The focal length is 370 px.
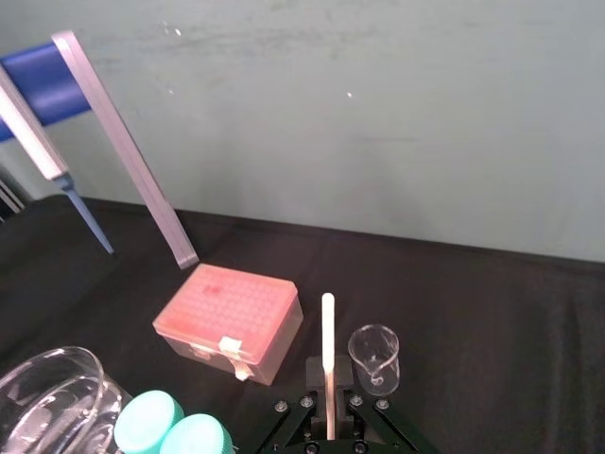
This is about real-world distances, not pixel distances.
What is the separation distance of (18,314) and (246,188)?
53.7cm

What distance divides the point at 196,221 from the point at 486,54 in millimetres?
487

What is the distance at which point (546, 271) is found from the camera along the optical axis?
0.367 metres

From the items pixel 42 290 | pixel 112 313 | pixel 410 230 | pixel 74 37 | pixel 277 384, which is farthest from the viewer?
pixel 410 230

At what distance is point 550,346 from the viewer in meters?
0.313

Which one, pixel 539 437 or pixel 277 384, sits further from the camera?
pixel 277 384

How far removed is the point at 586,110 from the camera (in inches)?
20.63

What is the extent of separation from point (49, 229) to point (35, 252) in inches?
2.31

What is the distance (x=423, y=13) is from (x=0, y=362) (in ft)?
2.298

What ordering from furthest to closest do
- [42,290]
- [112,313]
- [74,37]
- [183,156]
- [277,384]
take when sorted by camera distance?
1. [183,156]
2. [42,290]
3. [112,313]
4. [74,37]
5. [277,384]

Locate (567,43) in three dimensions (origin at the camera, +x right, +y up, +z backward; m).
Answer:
(0.342, 0.247, -0.482)

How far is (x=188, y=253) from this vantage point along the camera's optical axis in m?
0.479

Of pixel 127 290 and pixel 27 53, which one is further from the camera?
pixel 127 290

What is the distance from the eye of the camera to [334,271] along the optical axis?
42.8cm

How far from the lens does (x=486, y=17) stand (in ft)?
1.632

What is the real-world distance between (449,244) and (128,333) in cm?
37.9

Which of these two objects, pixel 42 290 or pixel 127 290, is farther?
pixel 42 290

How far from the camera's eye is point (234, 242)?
1.663 feet

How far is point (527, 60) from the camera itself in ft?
1.676

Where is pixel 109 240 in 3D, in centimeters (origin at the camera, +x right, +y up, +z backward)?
(-30.5, -1.2, -57.2)

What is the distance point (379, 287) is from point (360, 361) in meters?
0.126

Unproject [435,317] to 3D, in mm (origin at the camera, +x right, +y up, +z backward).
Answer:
(124, -81, -358)

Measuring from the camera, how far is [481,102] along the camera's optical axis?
571 mm
